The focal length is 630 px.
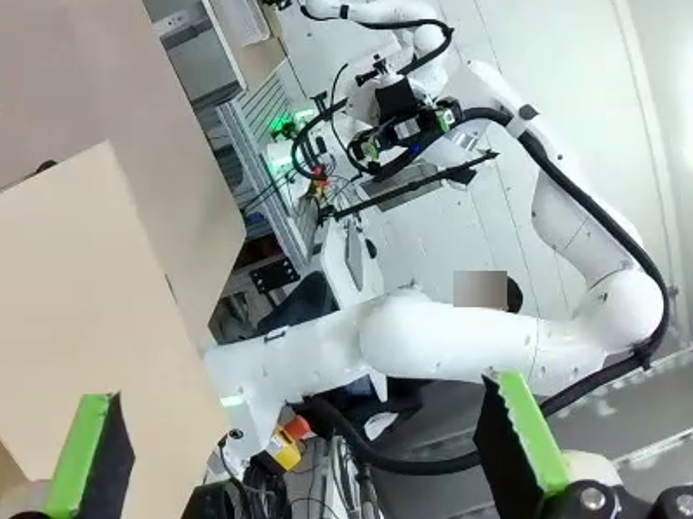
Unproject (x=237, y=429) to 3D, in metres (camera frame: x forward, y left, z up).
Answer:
(0.950, 0.166, -0.267)

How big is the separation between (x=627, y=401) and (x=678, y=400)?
1.028 ft

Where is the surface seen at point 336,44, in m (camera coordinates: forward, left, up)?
(3.040, 0.037, 1.077)

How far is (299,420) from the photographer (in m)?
1.081

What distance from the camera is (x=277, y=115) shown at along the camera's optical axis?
7.309 ft

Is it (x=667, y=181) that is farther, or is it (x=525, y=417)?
(x=667, y=181)

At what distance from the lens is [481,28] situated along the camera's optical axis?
2.949 metres

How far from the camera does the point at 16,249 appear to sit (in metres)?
0.325

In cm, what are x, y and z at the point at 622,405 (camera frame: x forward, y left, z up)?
(344.5, -165.1, -86.3)

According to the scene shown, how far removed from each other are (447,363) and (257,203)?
117.9 cm

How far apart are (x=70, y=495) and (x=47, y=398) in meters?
0.252

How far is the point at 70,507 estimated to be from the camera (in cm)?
9.6

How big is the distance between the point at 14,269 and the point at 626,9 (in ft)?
10.649

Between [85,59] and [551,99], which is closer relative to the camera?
[85,59]

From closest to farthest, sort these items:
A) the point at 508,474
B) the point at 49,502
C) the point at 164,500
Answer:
the point at 49,502
the point at 508,474
the point at 164,500

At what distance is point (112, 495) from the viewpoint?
0.382 feet

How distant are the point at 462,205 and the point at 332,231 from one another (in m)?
1.262

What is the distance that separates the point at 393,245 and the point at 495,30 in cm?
129.6

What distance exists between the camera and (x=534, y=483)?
10.8cm

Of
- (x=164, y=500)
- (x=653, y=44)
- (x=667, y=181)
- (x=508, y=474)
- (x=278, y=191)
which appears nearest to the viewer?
(x=508, y=474)

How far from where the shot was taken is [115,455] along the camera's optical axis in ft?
0.399

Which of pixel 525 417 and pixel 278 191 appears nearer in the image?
pixel 525 417

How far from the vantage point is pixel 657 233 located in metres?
3.264
